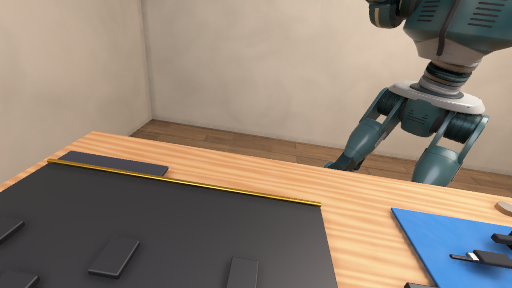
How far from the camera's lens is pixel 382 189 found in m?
0.42

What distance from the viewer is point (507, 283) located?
27.1cm

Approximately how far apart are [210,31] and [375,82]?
4.639 ft

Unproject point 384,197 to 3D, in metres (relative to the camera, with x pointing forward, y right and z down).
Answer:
(0.400, 0.225, 0.094)

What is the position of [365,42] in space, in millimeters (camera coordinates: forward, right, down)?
(1765, 847, -785)

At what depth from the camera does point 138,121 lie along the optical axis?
6.601 ft

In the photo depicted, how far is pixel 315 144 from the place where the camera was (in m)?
2.21

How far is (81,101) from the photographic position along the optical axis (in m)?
1.36

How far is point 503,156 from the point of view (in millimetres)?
2091

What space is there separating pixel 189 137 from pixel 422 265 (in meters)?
1.92

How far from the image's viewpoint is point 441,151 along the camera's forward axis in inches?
30.93

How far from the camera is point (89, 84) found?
4.599 ft

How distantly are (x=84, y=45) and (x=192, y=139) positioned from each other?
37.89 inches

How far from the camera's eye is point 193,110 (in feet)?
7.10

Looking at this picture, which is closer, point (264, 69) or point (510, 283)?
point (510, 283)

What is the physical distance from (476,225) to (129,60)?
206.6 cm

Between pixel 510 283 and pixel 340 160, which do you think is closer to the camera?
pixel 510 283

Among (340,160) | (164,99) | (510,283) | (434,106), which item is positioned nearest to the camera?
(510,283)

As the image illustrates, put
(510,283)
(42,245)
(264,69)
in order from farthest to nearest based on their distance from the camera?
(264,69) > (510,283) > (42,245)

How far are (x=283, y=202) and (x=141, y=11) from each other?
2.08 metres

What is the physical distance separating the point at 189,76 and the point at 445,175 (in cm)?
188.5

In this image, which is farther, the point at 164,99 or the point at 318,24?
the point at 164,99

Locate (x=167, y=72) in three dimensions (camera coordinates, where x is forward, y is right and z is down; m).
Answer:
(2.018, -0.782, -0.632)
